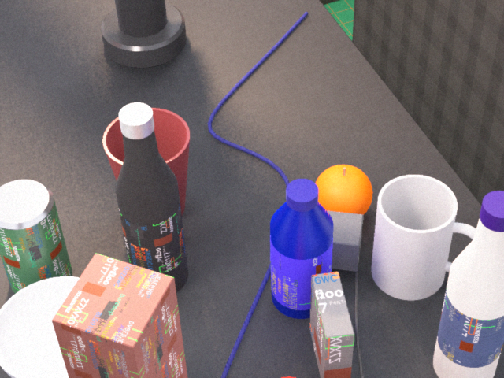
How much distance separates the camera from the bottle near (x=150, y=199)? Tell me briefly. It's 918 millimeters away.
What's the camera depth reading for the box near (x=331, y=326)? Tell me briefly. It's 883 millimeters away.
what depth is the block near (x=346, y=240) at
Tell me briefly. 1011 millimeters from the camera.
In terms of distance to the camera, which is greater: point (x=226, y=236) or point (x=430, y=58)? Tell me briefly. point (x=430, y=58)
